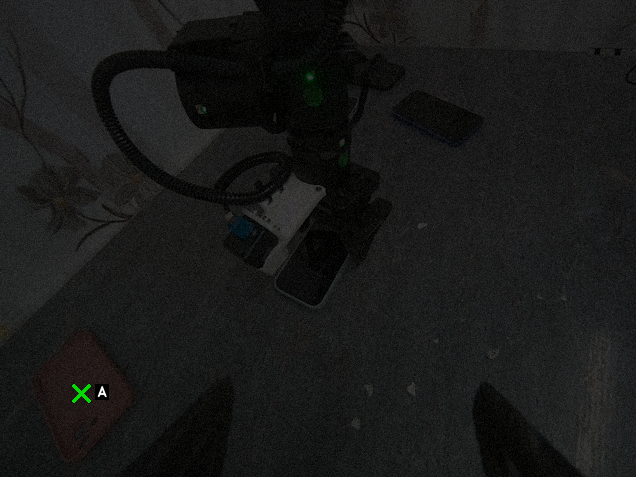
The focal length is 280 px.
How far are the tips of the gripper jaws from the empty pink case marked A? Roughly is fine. about 43cm
